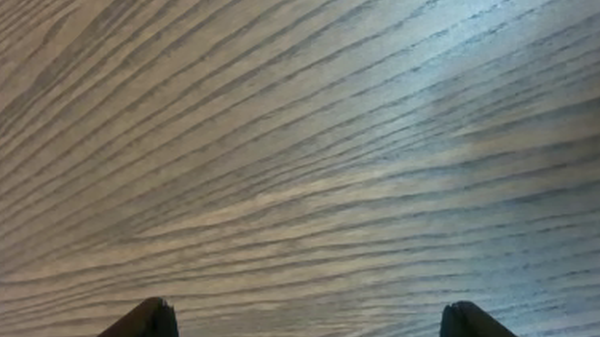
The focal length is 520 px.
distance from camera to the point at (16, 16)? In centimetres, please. about 27.8 centimetres
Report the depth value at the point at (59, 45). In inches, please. about 10.6 inches
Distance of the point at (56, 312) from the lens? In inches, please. about 13.2 inches
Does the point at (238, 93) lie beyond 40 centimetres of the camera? no
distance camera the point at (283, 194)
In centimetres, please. about 23.7 centimetres
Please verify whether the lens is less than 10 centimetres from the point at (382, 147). no
